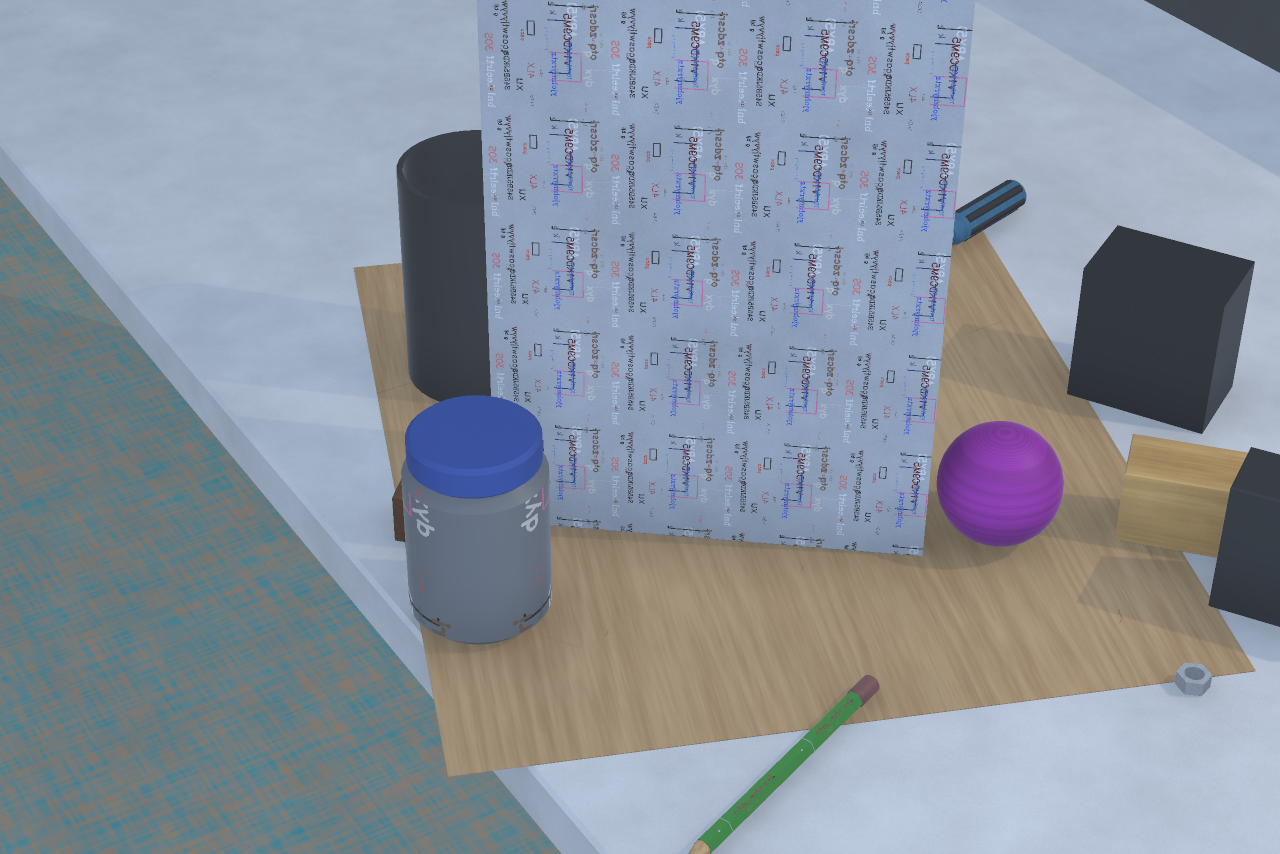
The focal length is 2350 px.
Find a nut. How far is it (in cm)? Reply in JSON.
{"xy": [1195, 674], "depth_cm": 99.5}
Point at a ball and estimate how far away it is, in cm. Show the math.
Position in the image: (1000, 483)
Opposite edges: (955, 438), (1044, 527)
Apparent size = √((1044 − 955)² + (527 − 438)²) = 126 px
Physical size ≈ 5.6 cm
Depth = focal length × physical size ÷ apparent size = 2350 × 5.6 ÷ 126 = 104.4 cm
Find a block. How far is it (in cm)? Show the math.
Position in the image: (1159, 328)
Opposite edges: (1135, 413), (1180, 242)
Apparent size = √((1180 − 1135)² + (413 − 242)²) = 177 px
Physical size ≈ 8.6 cm
Depth = focal length × physical size ÷ apparent size = 2350 × 8.6 ÷ 177 = 114.2 cm
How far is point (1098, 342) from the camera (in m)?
1.147
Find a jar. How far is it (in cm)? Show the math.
Position in the image: (477, 519)
Opposite edges: (470, 396), (484, 643)
Apparent size = √((484 − 470)² + (643 − 396)²) = 247 px
Physical size ≈ 10.5 cm
Depth = focal length × physical size ÷ apparent size = 2350 × 10.5 ÷ 247 = 99.9 cm
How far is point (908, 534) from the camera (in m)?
1.057
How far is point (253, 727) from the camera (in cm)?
206.8
